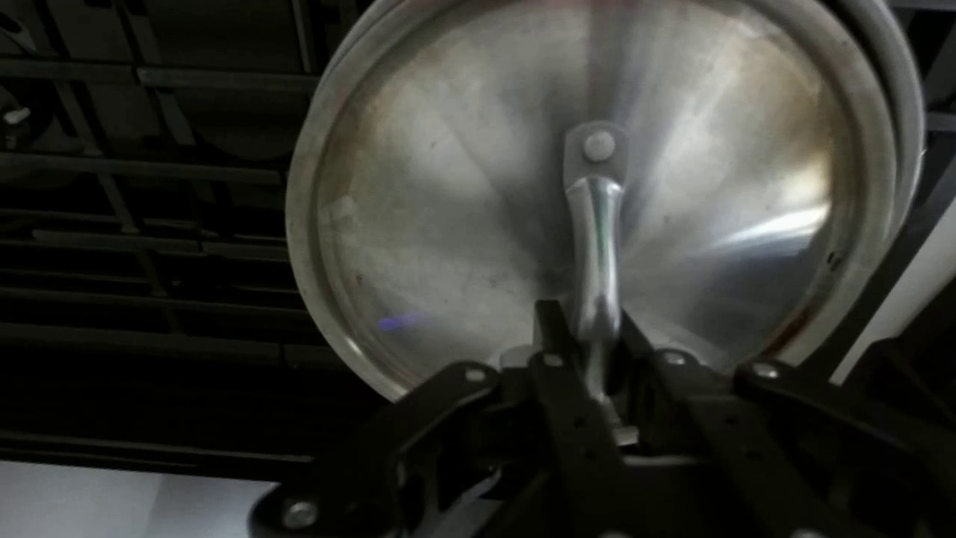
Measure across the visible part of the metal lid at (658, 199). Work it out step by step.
True size ≈ 18.4 cm
Endpoints: (287, 199), (893, 199)
Size in pixels = 893 - 287 = 606 px
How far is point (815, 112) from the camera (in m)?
0.15
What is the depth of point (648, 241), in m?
0.17
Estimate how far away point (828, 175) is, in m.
0.17
